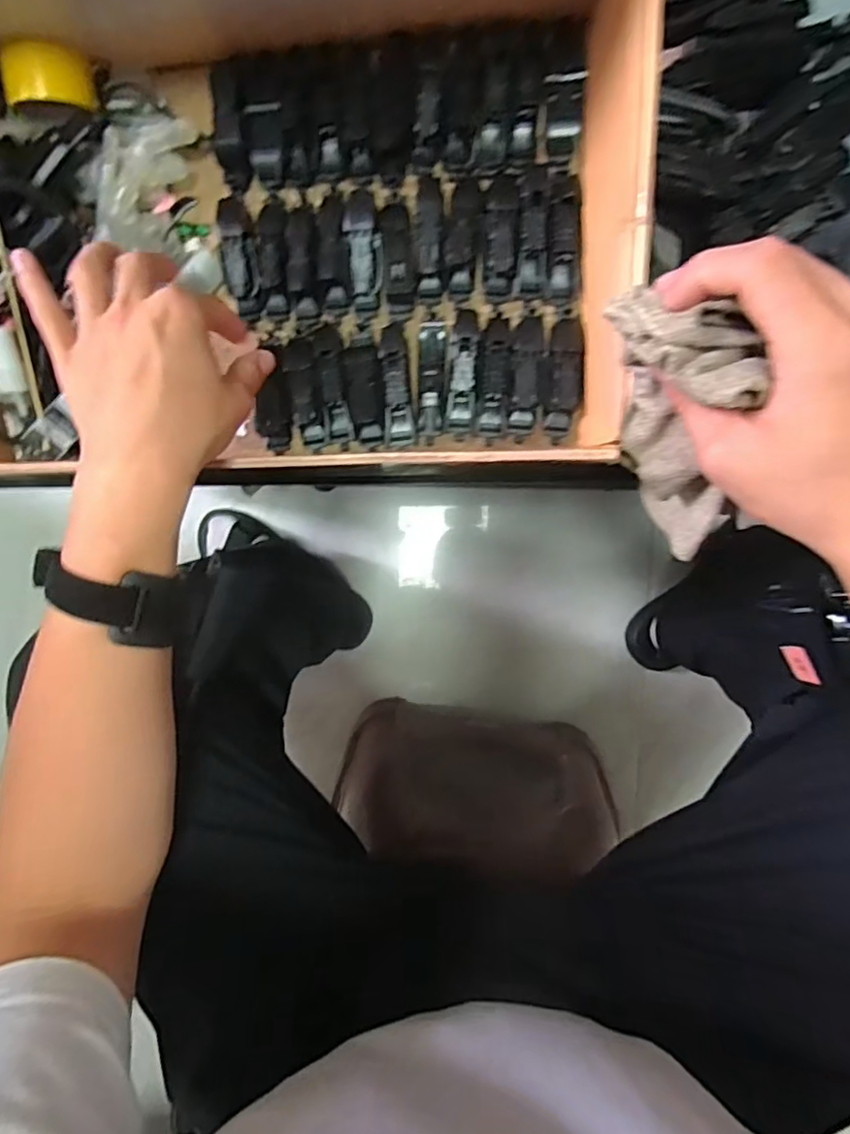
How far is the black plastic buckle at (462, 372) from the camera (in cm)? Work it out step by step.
Opposite edges: (466, 309), (459, 435)
True size: about 8.1 cm
Apparent size = sqrt((466 - 459)^2 + (435 - 309)^2) = 126 px
Focal length: about 590 px
Depth = focal length * true size / apparent size = 590 * 8.1 / 126 = 37.9 cm
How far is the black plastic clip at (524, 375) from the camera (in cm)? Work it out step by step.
Opposite edges: (529, 314), (523, 436)
True size: about 7.8 cm
Apparent size = sqrt((529 - 523)^2 + (436 - 314)^2) = 122 px
Depth = focal length * true size / apparent size = 590 * 7.8 / 122 = 37.7 cm
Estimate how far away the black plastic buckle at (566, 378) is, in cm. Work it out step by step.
Opposite edges: (568, 317), (561, 438)
True size: about 7.7 cm
Apparent size = sqrt((568 - 561)^2 + (438 - 317)^2) = 121 px
Depth = focal length * true size / apparent size = 590 * 7.7 / 121 = 37.5 cm
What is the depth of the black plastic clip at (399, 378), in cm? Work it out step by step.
Opposite edges: (391, 323), (402, 447)
True size: about 8.1 cm
Apparent size = sqrt((402 - 391)^2 + (447 - 323)^2) = 124 px
Depth = focal length * true size / apparent size = 590 * 8.1 / 124 = 38.5 cm
